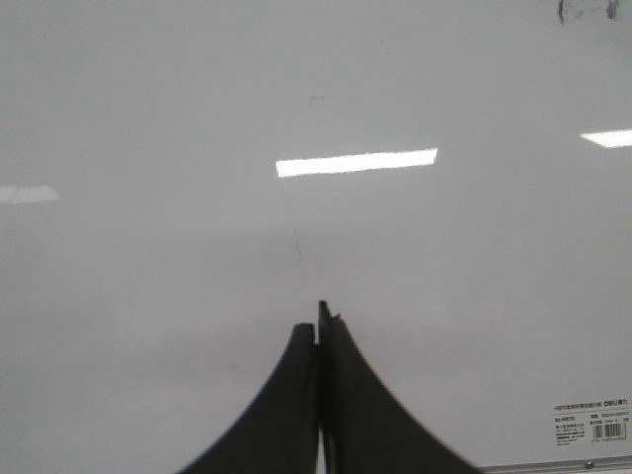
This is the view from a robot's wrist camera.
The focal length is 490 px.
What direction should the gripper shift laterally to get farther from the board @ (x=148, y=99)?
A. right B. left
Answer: A. right
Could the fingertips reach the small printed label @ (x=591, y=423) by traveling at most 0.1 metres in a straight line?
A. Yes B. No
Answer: B. No
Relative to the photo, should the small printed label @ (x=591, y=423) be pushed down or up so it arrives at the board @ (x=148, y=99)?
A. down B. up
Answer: B. up
